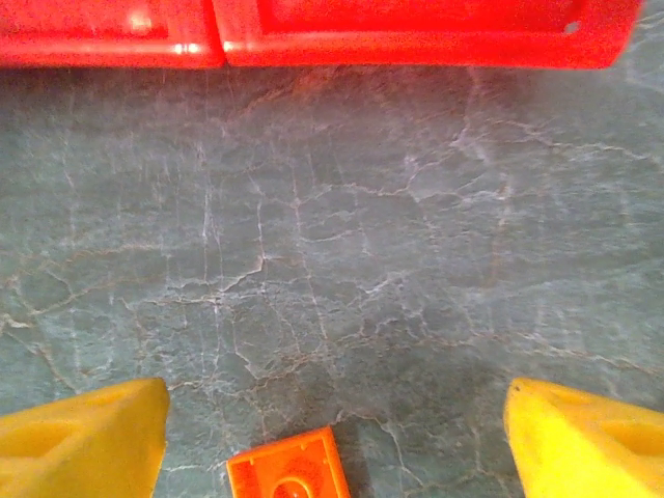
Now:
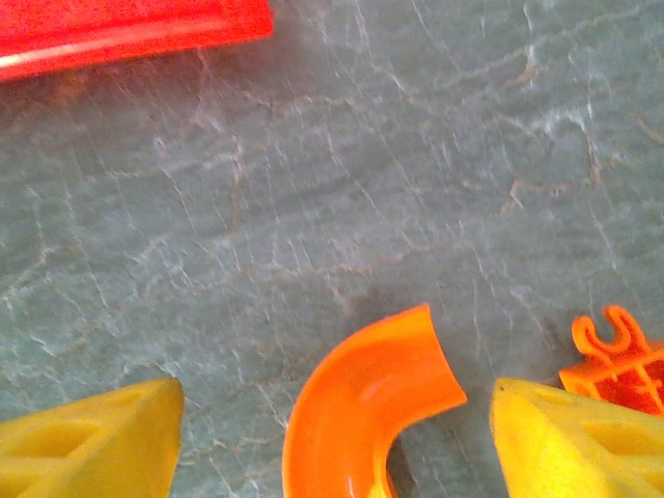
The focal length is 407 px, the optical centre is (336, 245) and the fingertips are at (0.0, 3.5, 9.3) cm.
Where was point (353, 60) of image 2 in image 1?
out of view
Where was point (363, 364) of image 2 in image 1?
out of view
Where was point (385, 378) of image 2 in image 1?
out of view
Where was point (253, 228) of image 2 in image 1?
[515, 287]
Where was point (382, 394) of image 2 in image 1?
out of view
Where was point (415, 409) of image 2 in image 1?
out of view
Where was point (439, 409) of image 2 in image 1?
out of view
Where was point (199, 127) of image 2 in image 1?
[462, 154]
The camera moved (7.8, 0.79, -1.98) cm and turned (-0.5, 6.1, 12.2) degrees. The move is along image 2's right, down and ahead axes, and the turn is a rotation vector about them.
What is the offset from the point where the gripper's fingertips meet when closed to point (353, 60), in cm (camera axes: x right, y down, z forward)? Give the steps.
Same point in image 1: out of view, so can't triangulate
Depth: about 16.7 cm
Right of the camera = (x - centre x) * depth / focal length = (353 - 336) * 16.7 / 407 = 0.7 cm
Down from the camera = (y - centre y) * depth / focal length = (60 - 245) * 16.7 / 407 = -7.6 cm
Offset = (right, down, depth) - fingertips = (0.7, -7.6, 16.7) - (0.0, 3.5, 9.3) = (0.7, -11.1, 7.4) cm
Between the fingers? no
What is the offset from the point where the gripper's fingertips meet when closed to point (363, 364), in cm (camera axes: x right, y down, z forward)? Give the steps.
Same point in image 1: out of view, so can't triangulate
Depth: about 13.1 cm
Right of the camera = (x - centre x) * depth / focal length = (363 - 336) * 13.1 / 407 = 0.9 cm
Down from the camera = (y - centre y) * depth / focal length = (364 - 245) * 13.1 / 407 = 3.8 cm
Offset = (right, down, depth) - fingertips = (0.9, 3.8, 13.1) - (0.0, 3.5, 9.3) = (0.9, 0.3, 3.8) cm
Between the fingers? no
